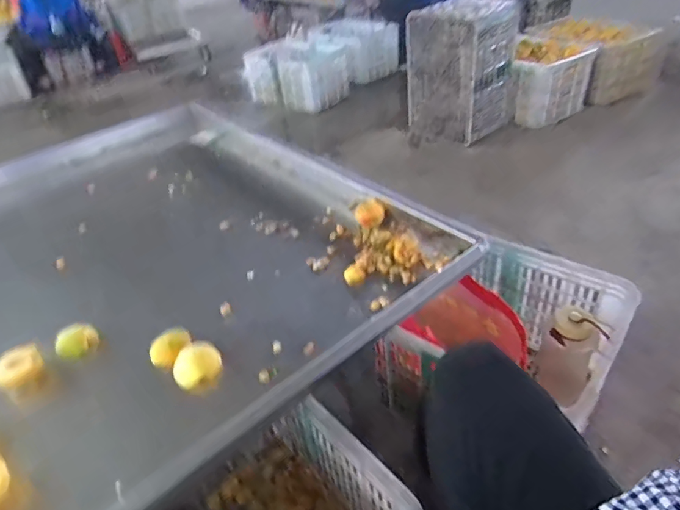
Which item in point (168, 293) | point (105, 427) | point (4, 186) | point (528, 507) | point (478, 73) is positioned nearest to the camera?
point (528, 507)

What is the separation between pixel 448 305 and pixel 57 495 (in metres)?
0.787

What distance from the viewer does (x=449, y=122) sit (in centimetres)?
193.0

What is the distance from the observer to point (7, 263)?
1.149 metres

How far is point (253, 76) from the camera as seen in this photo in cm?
239.1

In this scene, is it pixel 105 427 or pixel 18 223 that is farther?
pixel 18 223

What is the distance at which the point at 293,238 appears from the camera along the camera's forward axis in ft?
2.797

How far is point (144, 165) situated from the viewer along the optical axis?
111.1 centimetres

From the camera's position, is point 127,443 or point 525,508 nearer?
point 525,508

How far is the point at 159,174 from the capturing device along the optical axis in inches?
42.31

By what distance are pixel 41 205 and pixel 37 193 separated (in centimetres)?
3.2

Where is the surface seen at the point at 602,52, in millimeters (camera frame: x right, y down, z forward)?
(1014, -783, 1778)

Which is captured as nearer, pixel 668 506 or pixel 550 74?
pixel 668 506

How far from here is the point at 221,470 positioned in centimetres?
92.2

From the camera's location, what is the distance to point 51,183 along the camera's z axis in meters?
1.200

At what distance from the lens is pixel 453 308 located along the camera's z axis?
1.043 metres

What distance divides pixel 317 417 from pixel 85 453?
314 mm

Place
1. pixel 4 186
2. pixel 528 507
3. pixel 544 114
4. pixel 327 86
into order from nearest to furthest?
pixel 528 507 < pixel 4 186 < pixel 544 114 < pixel 327 86

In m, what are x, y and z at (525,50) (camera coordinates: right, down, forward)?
(0.692, -0.765, 1.721)

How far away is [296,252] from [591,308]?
59.7 centimetres

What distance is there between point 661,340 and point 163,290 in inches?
50.37

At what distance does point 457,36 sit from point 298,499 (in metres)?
1.493

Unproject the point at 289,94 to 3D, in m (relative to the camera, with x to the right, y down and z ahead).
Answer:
(-0.263, -0.825, 2.372)
